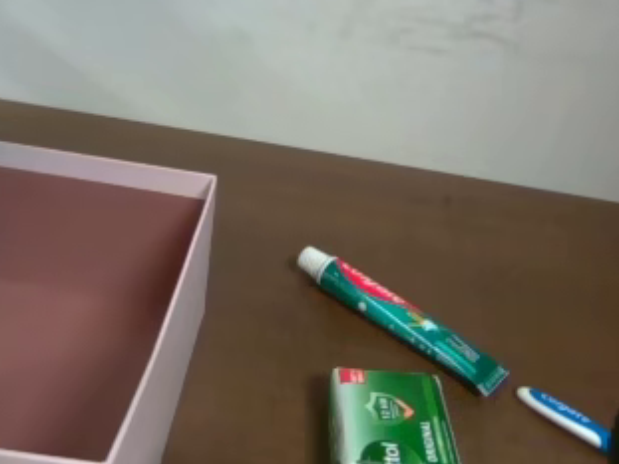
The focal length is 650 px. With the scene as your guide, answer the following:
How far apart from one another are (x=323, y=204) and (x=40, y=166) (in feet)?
0.83

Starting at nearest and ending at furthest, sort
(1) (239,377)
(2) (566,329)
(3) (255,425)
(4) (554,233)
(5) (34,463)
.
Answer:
(5) (34,463), (3) (255,425), (1) (239,377), (2) (566,329), (4) (554,233)

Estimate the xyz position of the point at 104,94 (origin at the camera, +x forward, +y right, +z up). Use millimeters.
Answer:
(612, -200, 134)

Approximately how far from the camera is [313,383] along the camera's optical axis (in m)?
0.35

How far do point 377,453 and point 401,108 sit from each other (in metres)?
0.39

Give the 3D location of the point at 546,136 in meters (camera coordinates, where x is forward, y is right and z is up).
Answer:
(0.611, 0.218, 0.089)

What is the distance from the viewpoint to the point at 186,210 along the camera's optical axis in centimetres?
34.4

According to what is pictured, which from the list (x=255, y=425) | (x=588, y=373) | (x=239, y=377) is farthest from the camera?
(x=588, y=373)

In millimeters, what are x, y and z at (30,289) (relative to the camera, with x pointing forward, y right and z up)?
(376, -167, -34)

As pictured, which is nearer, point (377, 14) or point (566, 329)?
point (566, 329)

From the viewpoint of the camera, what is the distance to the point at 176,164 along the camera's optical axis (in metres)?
0.56

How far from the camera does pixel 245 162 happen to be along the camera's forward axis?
0.58 m

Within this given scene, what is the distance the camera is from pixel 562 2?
1.805 feet

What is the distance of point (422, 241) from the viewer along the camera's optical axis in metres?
0.51

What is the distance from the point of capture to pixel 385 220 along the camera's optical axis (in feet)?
1.74

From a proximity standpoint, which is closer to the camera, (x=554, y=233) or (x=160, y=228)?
(x=160, y=228)

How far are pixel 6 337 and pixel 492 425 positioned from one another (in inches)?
10.39

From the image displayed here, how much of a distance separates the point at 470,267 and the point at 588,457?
0.17m

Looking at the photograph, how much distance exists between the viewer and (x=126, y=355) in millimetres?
345

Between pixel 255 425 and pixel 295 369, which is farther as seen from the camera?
pixel 295 369

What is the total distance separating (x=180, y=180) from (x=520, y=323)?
24.6 centimetres

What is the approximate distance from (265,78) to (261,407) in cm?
35.3

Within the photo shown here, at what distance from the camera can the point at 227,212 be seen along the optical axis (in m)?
0.50
